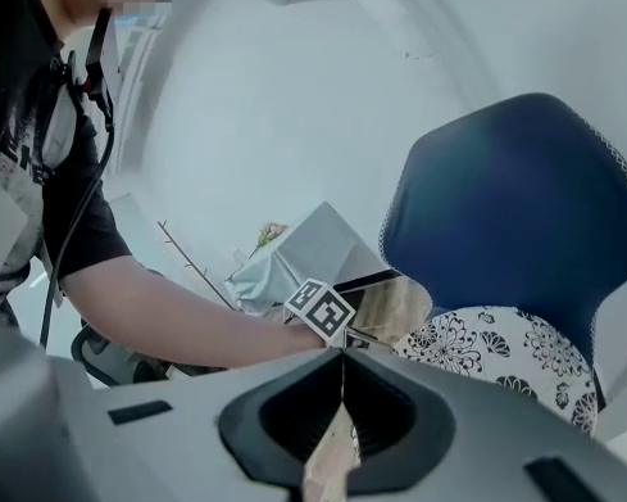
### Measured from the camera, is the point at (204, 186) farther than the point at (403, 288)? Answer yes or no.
Yes

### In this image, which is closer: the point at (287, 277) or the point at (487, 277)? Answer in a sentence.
Comparing how far the point at (287, 277) and the point at (487, 277) are from the camera, the nearer is the point at (487, 277).

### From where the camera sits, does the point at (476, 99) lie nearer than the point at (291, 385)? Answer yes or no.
No

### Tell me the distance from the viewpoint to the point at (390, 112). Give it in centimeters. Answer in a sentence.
The camera is separated from the point at (390, 112) by 85.0 cm.

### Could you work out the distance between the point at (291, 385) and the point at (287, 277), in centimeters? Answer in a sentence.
Taking depth into account, the point at (291, 385) and the point at (287, 277) are 107.6 cm apart.

